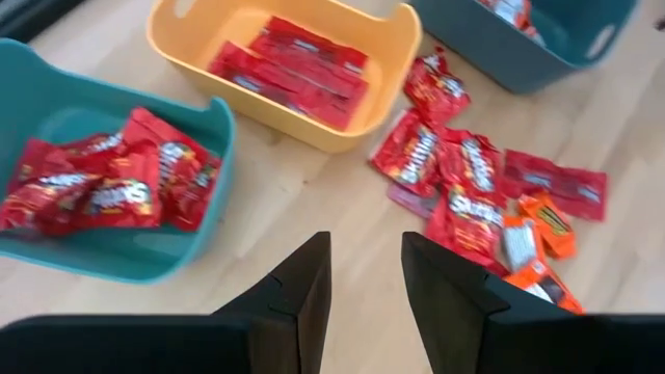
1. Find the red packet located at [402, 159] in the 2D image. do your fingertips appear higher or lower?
lower
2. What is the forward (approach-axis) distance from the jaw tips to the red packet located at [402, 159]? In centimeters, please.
22.4 cm
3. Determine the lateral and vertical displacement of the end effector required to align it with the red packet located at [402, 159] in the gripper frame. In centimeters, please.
right: 5.5 cm, down: 2.9 cm
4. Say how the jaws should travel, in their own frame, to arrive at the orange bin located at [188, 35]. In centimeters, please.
left: 14.6 cm, up: 8.4 cm, forward: 24.0 cm
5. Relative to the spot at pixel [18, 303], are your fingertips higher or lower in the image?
higher
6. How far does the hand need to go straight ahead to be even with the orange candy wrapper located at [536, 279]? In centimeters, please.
15.6 cm
